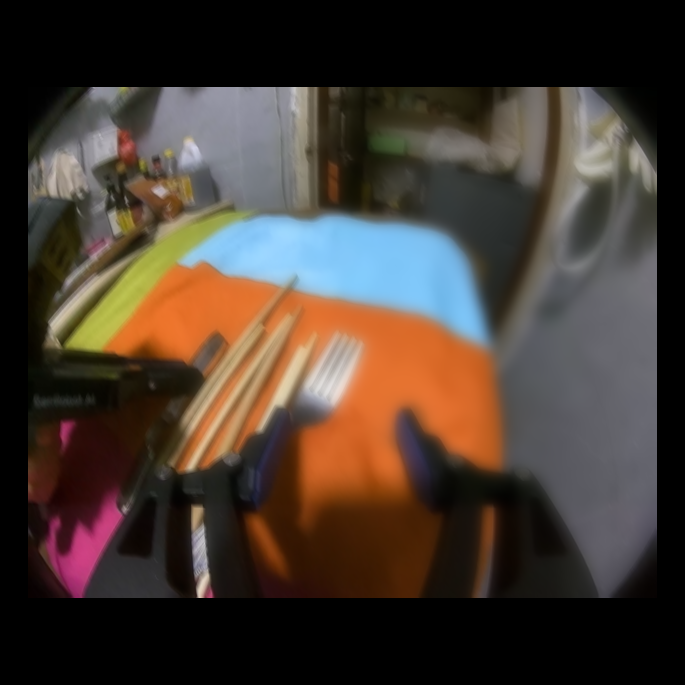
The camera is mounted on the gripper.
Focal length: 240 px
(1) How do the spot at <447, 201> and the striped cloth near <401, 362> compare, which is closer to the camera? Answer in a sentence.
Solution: The striped cloth near <401, 362> is nearer the lens.
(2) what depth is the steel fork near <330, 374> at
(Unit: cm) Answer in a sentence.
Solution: It's 15.0 centimetres away.
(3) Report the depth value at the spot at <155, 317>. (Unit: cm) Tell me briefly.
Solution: Maybe 18.6 centimetres.
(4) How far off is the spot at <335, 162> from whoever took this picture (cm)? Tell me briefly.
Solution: Roughly 102.0 centimetres from the viewpoint.
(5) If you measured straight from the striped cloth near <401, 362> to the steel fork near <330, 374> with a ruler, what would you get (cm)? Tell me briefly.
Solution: Best guess: 4.6 centimetres.
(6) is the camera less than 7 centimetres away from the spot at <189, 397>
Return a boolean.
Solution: False
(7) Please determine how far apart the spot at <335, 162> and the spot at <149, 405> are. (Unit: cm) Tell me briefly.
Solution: Somewhere around 138.3 centimetres.
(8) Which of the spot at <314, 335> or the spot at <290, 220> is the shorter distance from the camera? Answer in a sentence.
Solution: It's the spot at <314, 335>.
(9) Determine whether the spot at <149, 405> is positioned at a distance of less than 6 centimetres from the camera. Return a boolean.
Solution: False
